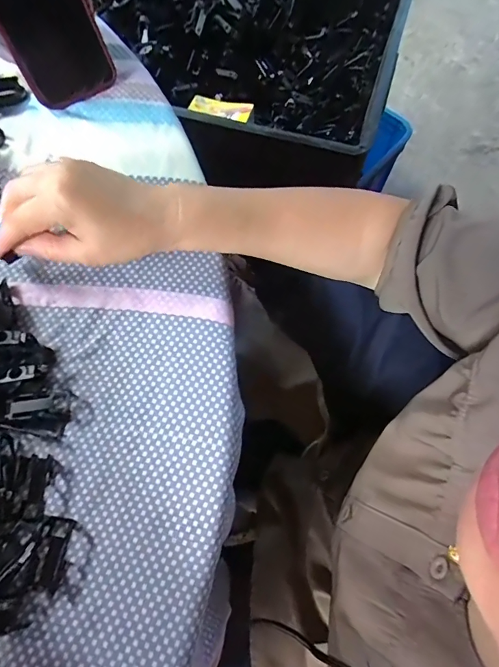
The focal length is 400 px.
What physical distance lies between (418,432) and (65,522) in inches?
9.65

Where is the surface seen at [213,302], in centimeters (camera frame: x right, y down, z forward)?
(-2.8, -2.4, 31.0)

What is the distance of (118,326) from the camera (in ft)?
0.99

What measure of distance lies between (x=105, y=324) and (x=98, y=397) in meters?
0.06

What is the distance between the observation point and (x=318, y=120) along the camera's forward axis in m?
0.71

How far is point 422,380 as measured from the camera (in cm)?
40.4

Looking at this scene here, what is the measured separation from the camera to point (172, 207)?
28.9 centimetres

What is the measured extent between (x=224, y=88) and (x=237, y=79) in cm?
2.8

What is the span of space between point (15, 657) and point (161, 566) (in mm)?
91

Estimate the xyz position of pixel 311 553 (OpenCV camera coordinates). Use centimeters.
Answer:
(6.5, 23.2, 43.1)

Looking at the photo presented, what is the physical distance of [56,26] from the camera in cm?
33.8

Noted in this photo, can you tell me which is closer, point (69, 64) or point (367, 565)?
point (367, 565)

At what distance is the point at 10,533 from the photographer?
25.1cm

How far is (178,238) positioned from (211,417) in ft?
0.43

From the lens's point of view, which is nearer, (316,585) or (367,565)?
(367,565)

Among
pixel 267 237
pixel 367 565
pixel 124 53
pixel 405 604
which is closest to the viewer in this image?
pixel 405 604

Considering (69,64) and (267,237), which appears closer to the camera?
(267,237)

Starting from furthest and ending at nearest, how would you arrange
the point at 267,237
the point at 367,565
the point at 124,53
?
the point at 124,53 > the point at 267,237 > the point at 367,565

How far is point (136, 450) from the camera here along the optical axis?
0.27m

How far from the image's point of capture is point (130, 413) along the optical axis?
0.28 metres

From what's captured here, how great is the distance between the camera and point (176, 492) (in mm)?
265

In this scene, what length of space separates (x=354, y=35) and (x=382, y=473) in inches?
31.25

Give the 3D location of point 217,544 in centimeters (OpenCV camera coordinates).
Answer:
(-2.1, 13.4, 25.9)
